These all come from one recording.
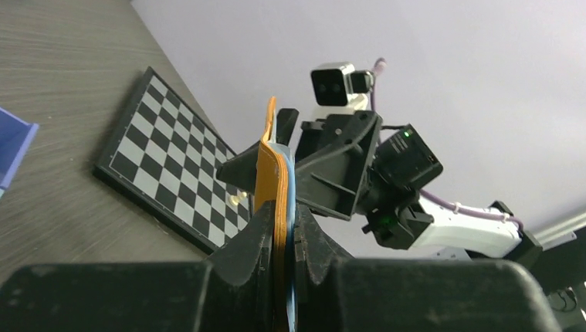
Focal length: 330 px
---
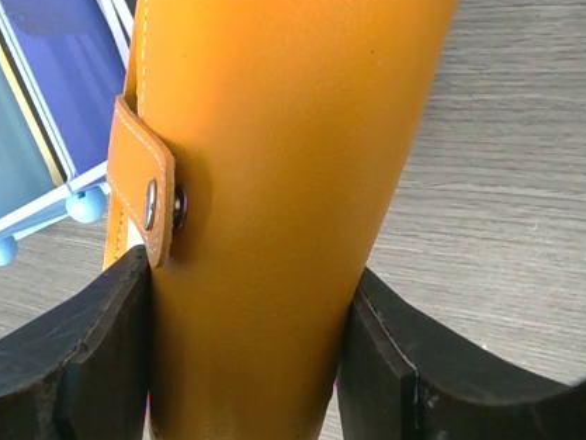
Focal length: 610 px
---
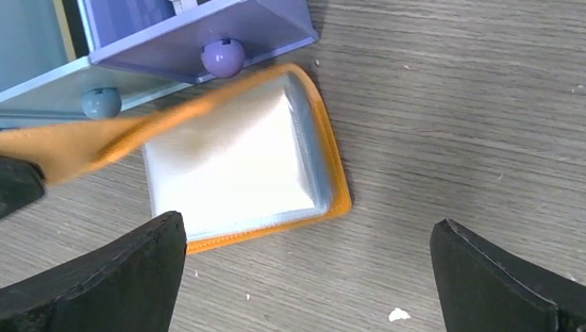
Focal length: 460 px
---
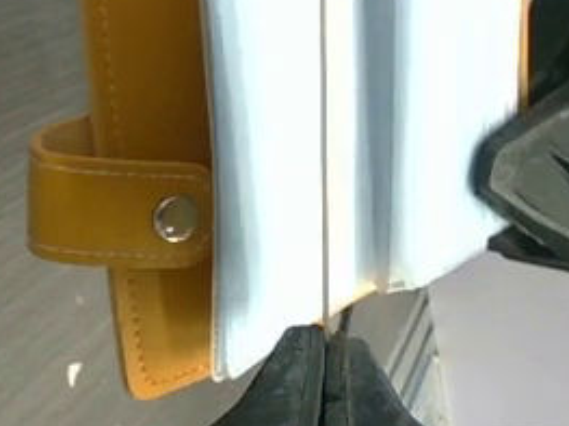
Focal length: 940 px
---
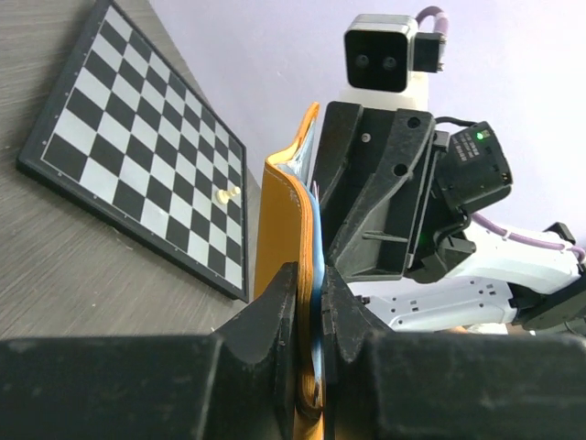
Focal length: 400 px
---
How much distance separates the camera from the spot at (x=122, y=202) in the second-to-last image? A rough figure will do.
Roughly 183 mm from the viewpoint.

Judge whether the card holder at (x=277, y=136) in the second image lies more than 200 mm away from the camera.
no

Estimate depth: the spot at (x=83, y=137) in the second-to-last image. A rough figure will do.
I'd estimate 190 mm.

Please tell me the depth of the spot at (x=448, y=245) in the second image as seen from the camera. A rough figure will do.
254 mm or so.

